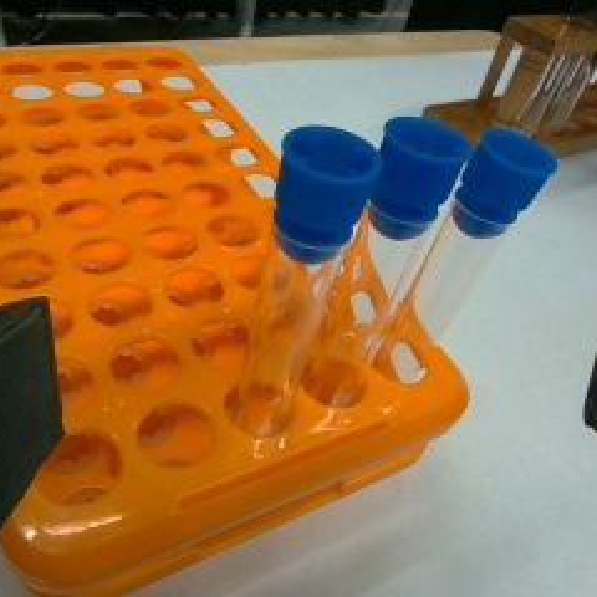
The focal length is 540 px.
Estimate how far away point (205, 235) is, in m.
0.18
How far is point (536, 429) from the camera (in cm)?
20.9
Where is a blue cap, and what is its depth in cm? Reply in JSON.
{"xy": [332, 162], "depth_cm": 8.9}
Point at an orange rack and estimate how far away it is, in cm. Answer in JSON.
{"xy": [108, 167], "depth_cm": 20.4}
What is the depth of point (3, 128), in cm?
20.9
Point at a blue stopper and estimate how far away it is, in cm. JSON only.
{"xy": [511, 167], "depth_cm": 10.7}
